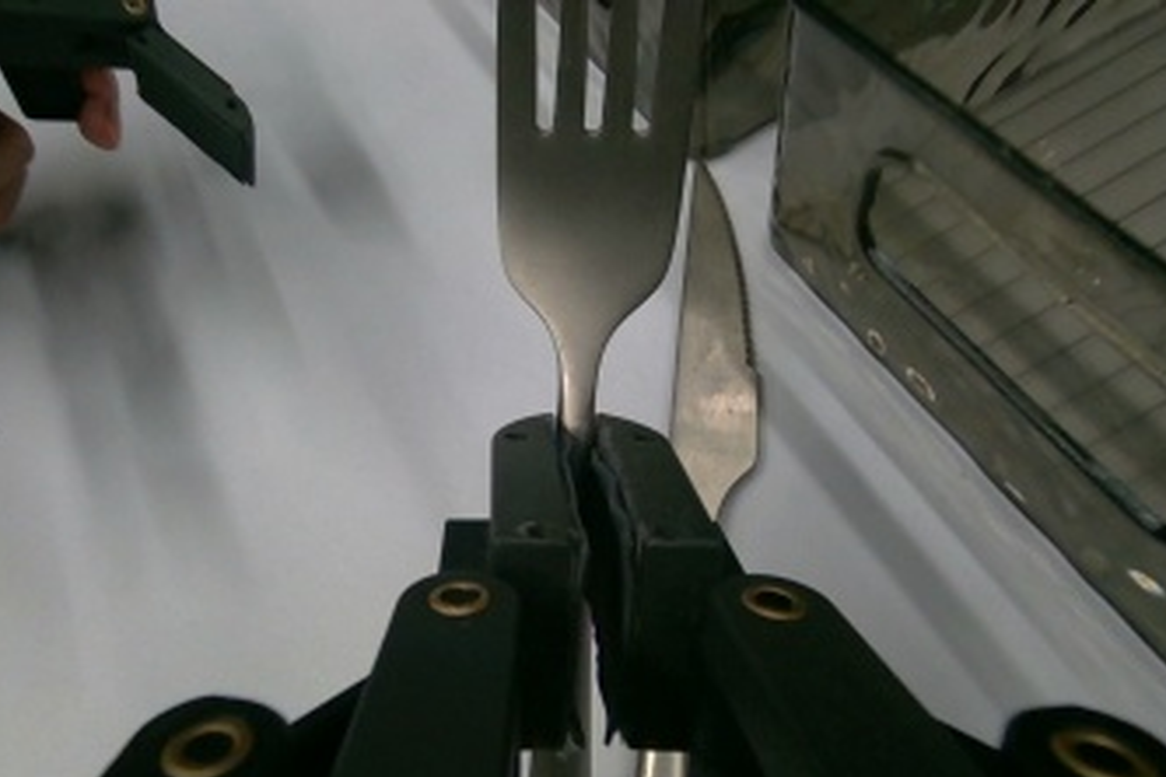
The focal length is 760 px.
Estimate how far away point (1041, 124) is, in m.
0.203
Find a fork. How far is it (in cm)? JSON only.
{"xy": [586, 183], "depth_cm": 9.2}
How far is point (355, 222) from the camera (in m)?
0.252
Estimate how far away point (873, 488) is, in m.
0.172
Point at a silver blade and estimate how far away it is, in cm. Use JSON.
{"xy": [716, 383], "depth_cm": 19.1}
